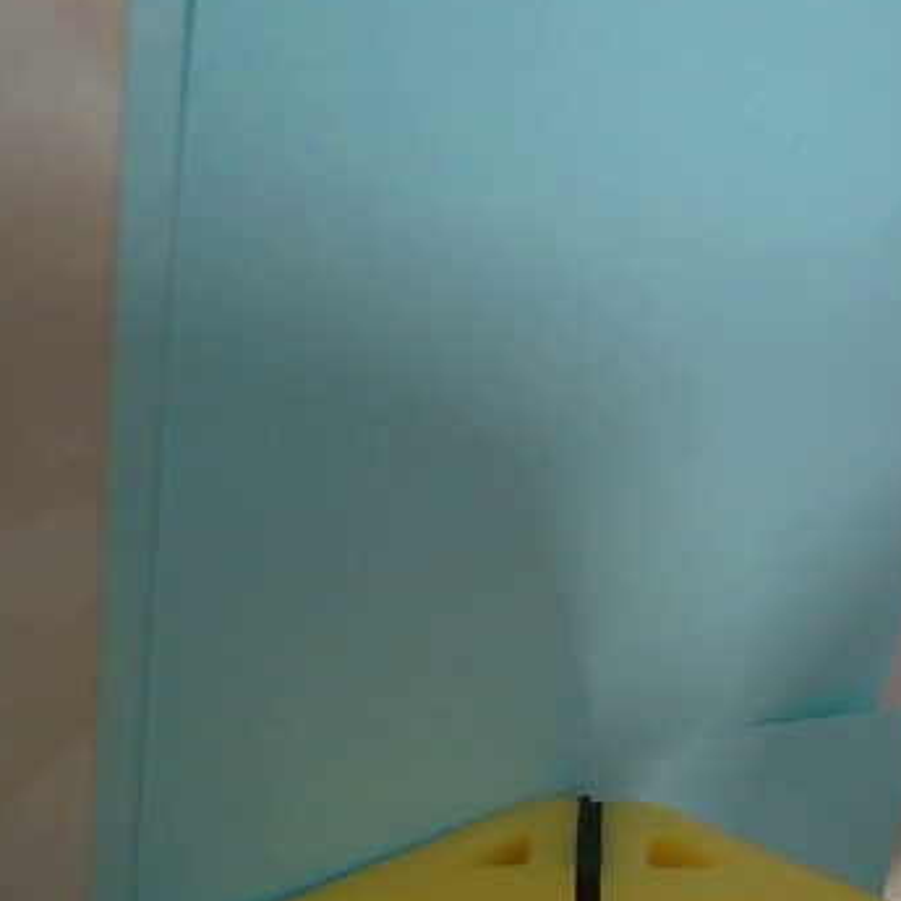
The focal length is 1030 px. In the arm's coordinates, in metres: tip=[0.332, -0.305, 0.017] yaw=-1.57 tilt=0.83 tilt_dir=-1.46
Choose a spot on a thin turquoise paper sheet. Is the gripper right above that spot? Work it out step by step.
Thin turquoise paper sheet: pixel (612, 165)
Going straight down, the gripper lands at: (568, 837)
Error right in the image ≈ 0.004 m
Error up in the image ≈ 0.060 m
Image right, in the arm's axes = (cos(yaw), sin(yaw)) = (cos(-1.57), sin(-1.57)) = (0.001, -1.000)
Image up, in the arm's axes = (-sin(yaw), cos(yaw)) = (1.000, 0.001)
Move = error right · image right + error up · image up = 0.004 · (0.001, -1.000) + 0.060 · (1.000, 0.001) = (0.060, -0.004) m
Target = tip + move = (0.332, -0.305) + (0.060, -0.004) = (0.392, -0.309) m
Length of the move = √(0.060² + (-0.004)²) = 0.060 m
Lined up (within 0.02 m)? 0.060 ≥ 0.02, so no
